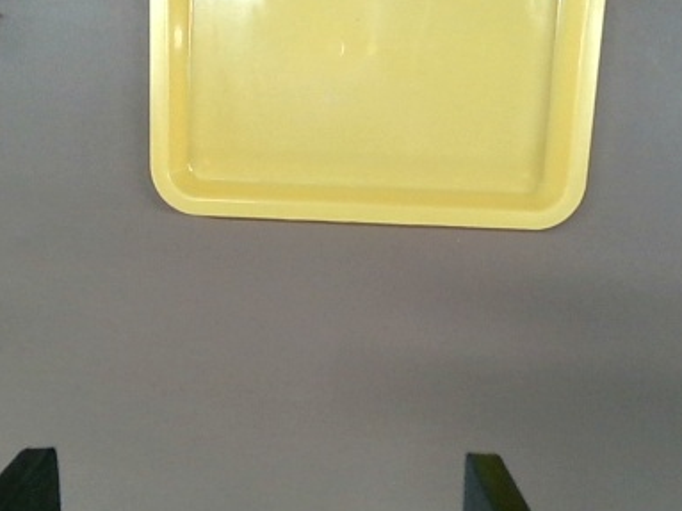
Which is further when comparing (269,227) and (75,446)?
(75,446)

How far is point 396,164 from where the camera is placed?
550mm

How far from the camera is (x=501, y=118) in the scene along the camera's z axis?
0.542 meters

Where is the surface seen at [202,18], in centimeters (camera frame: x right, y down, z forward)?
(-10.8, -18.5, 52.3)

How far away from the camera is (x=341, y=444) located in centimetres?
59.8

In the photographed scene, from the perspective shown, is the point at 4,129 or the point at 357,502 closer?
the point at 4,129

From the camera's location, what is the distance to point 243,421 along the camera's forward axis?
59.4 centimetres

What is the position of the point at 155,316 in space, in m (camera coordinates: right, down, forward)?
(-0.155, 0.050, 0.575)

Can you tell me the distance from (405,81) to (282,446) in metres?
0.322

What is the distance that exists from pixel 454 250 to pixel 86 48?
0.336 meters

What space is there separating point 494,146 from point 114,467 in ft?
1.385

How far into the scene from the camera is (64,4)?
0.522 meters

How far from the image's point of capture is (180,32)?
0.518 meters

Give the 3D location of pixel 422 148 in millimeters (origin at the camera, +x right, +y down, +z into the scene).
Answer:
(65, -85, 547)

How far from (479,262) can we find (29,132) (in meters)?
0.380

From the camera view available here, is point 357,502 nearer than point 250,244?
No

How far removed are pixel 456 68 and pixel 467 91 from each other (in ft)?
0.065

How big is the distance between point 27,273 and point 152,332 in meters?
0.115

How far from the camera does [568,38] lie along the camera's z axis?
0.519m

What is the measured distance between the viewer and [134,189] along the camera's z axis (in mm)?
553

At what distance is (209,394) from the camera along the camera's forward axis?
0.589 m
